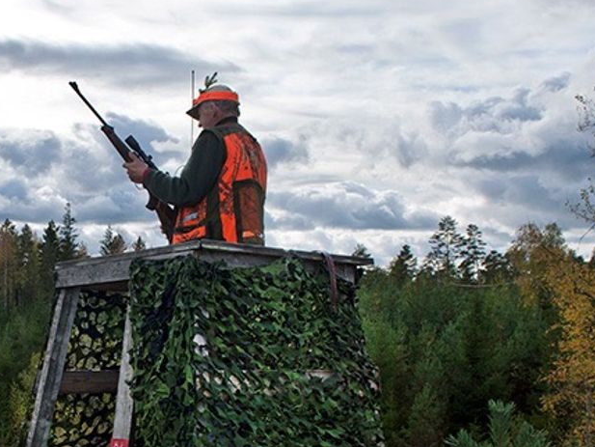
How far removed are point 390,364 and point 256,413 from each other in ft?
71.5

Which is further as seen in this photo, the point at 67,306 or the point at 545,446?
the point at 67,306

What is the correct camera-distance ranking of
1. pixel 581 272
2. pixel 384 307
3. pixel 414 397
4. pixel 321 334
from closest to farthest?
pixel 321 334
pixel 581 272
pixel 414 397
pixel 384 307

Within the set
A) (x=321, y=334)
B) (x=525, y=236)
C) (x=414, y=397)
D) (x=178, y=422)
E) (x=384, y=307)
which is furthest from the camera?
(x=525, y=236)

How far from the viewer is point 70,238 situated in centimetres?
5757

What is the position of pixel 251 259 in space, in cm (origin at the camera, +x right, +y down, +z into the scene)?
(-31, 24, 666)

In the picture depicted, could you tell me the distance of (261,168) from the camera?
24.0 feet

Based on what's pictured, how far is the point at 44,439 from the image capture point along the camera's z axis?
24.0 feet

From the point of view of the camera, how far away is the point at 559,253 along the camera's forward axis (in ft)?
76.8

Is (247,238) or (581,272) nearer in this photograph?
(247,238)

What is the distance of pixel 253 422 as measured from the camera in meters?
6.12

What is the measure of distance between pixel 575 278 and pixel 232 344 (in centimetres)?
1616

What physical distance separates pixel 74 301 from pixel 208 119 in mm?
1738

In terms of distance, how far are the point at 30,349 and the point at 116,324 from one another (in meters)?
28.4

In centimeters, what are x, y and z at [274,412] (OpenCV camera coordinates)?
(-15, 120, 634)

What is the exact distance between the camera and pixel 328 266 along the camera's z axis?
7099 mm

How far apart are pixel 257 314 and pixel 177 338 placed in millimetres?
721

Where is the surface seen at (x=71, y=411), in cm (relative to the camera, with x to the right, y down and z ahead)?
(-186, 155, 807)

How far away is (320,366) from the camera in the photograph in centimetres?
688

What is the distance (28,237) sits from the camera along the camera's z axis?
2635 inches

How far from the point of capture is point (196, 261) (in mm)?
6188

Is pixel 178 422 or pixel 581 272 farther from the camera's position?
pixel 581 272

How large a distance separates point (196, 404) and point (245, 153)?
2.04m
